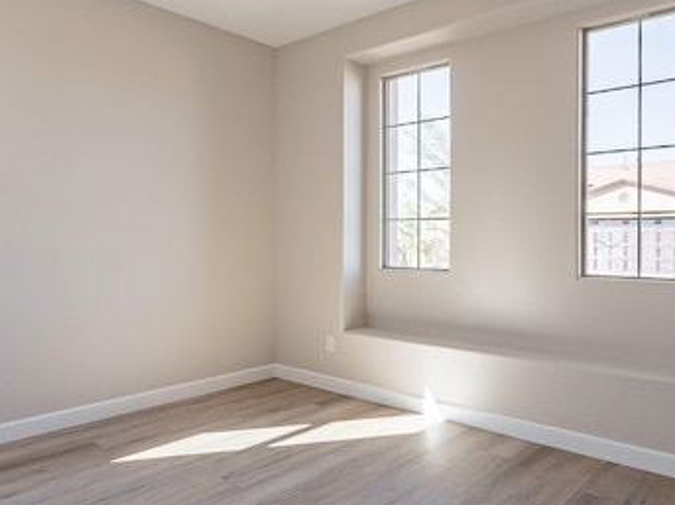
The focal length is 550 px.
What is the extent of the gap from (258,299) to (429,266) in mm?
1455

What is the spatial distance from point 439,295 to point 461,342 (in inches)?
14.9

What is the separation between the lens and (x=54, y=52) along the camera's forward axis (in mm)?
3209

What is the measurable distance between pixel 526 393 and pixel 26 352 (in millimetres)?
3001

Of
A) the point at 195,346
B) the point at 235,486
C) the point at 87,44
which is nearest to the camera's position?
the point at 235,486

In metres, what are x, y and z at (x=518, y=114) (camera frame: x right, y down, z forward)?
(1.17, -0.91, 3.74)

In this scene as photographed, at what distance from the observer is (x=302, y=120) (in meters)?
4.58

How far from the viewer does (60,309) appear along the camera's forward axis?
3291 mm

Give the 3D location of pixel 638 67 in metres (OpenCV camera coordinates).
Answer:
(1.73, -1.08, 3.38)

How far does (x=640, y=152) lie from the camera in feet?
11.1

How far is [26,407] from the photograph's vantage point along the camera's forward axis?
3.14 m

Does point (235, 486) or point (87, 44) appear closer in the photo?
point (235, 486)

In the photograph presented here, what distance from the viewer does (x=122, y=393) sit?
3.65 metres

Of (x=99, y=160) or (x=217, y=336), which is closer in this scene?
(x=99, y=160)

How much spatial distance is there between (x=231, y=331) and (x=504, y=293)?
2099 mm

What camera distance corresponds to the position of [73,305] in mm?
3361

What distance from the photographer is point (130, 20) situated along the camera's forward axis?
363 cm

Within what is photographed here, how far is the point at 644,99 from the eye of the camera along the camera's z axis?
3.36 m

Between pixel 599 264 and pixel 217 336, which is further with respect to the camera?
pixel 217 336

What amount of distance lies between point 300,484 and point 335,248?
2073mm

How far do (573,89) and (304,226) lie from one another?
217 cm

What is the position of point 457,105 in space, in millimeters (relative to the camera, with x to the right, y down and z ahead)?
(832, -1054, 4008)

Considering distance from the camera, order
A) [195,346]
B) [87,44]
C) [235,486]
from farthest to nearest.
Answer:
[195,346] → [87,44] → [235,486]
